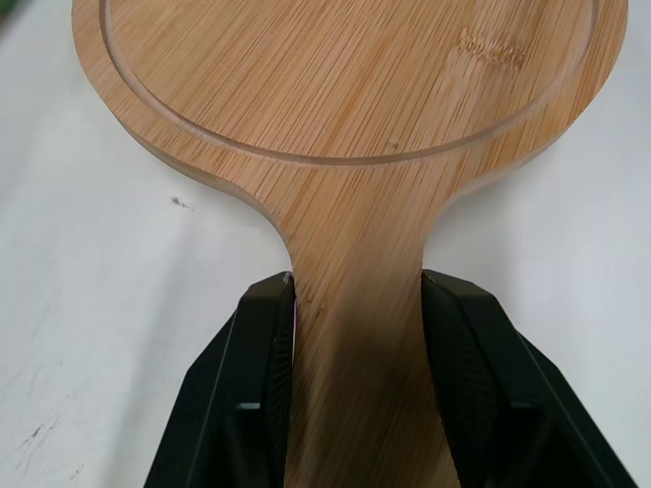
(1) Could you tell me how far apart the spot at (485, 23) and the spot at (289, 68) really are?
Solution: The distance is about 2.5 inches.
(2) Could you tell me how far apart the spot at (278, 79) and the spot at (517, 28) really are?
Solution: The distance is about 3.0 inches.
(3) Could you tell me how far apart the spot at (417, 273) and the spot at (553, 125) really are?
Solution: The distance is about 2.4 inches.
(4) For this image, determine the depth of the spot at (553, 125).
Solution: That's 4.4 inches.
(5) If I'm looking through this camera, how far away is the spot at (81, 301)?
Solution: 5.0 inches or so.
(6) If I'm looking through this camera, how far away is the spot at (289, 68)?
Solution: It's roughly 4.7 inches from the lens.
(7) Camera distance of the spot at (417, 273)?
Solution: Around 3.7 inches.
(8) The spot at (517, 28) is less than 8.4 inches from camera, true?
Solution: yes
